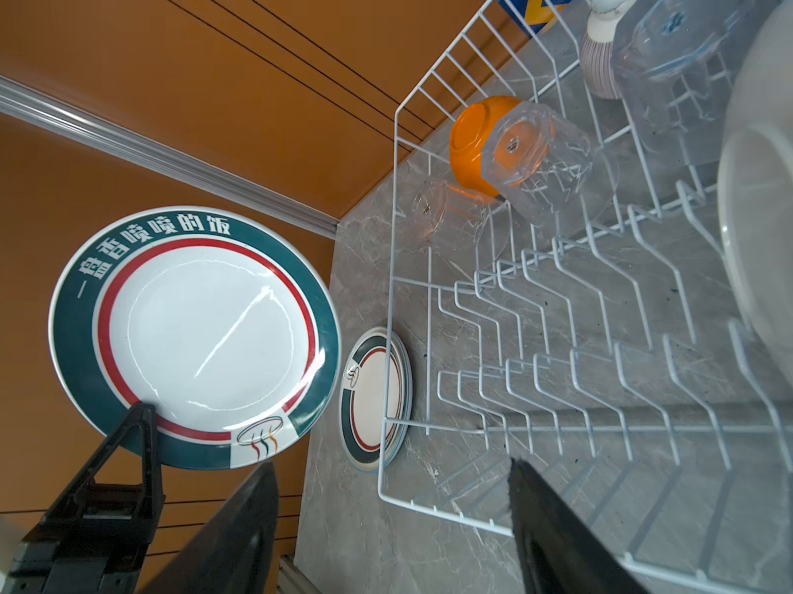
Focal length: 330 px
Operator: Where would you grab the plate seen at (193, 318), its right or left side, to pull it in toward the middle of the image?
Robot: Right.
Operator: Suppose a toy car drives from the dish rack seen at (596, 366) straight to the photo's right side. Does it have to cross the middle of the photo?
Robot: No.
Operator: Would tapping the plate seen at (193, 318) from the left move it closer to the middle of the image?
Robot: Yes.
